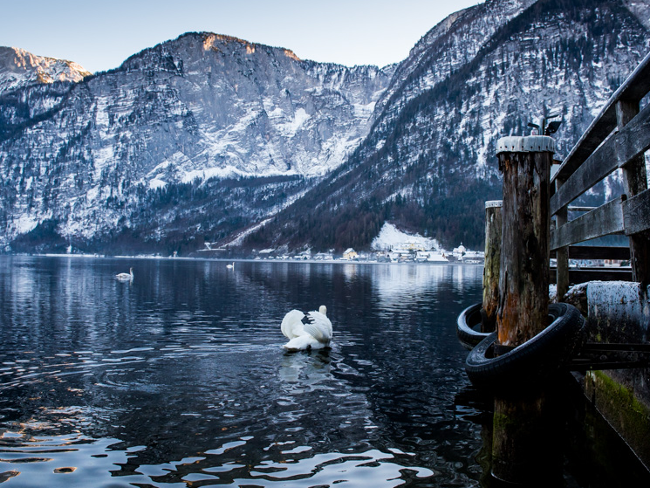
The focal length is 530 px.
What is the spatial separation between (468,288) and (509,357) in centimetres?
4710

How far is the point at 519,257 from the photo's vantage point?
224 inches

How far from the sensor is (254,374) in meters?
12.5

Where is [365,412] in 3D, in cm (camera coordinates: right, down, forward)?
(73, 304, 957)

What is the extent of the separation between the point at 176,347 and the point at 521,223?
12916 mm

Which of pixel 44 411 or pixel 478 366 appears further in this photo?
pixel 44 411

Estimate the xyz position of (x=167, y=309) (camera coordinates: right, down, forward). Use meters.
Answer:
(-8.41, 3.51, 28.38)

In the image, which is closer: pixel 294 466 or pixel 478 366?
pixel 478 366

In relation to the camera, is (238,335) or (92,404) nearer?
(92,404)

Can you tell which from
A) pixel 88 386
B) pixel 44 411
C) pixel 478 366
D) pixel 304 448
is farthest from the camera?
pixel 88 386

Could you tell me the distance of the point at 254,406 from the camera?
9733 millimetres

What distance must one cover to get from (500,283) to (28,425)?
7588 millimetres

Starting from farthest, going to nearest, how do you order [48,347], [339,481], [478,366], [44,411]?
1. [48,347]
2. [44,411]
3. [339,481]
4. [478,366]

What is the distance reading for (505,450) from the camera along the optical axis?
5.64m

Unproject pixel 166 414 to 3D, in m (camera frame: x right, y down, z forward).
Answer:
(-2.75, 2.95, 9.18)

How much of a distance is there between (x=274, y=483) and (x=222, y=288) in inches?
1564

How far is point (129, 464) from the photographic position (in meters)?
6.93

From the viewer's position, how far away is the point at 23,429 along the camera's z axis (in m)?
8.30

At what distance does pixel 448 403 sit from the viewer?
10306 millimetres

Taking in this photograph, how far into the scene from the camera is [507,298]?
5.74 metres

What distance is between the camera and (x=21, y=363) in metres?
13.7

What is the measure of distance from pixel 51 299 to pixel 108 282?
20.3 m

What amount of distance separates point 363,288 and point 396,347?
30.6m
